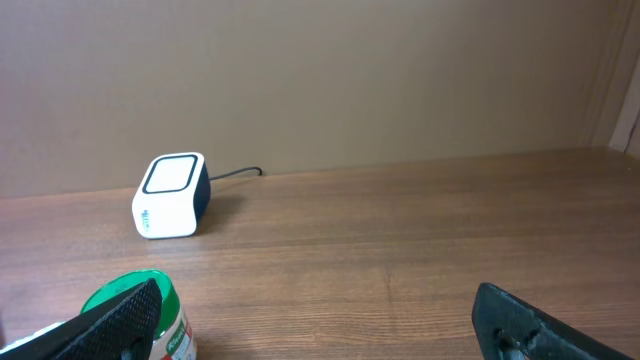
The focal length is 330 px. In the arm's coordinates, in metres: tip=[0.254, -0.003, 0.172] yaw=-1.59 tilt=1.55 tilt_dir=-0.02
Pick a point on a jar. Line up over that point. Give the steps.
Jar: at (174, 344)
Going straight down, the gripper lands: below the picture
Error right in the picture ~ -0.124 m
Error up in the picture ~ 0.099 m
Picture right, in the arm's axes = (cos(yaw), sin(yaw)) = (cos(-1.59), sin(-1.59)) = (-0.019, -1.000)
Picture up, in the arm's axes = (-sin(yaw), cos(yaw)) = (1.000, -0.019)
Move = error right * picture right + error up * picture up = -0.124 * (-0.019, -1.000) + 0.099 * (1.000, -0.019) = (0.101, 0.122) m
Target = tip + move = (0.254, -0.003) + (0.101, 0.122) = (0.355, 0.119) m
Distance to move = sqrt(0.101**2 + 0.122**2) = 0.158 m
Lined up before moving (within 0.02 m)? 0.158 >= 0.02, so no
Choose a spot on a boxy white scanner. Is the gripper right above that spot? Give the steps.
Boxy white scanner: at (172, 196)
Going straight down, the gripper lands: below the picture
Error right in the picture ~ -0.218 m
Error up in the picture ~ 0.330 m
Picture right, in the arm's axes = (cos(yaw), sin(yaw)) = (cos(-1.59), sin(-1.59)) = (-0.019, -1.000)
Picture up, in the arm's axes = (-sin(yaw), cos(yaw)) = (1.000, -0.019)
Move = error right * picture right + error up * picture up = -0.218 * (-0.019, -1.000) + 0.330 * (1.000, -0.019) = (0.334, 0.212) m
Target = tip + move = (0.254, -0.003) + (0.334, 0.212) = (0.588, 0.209) m
Distance to move = sqrt(0.334**2 + 0.212**2) = 0.396 m
Lined up (within 0.02 m)? 0.396 >= 0.02, so no
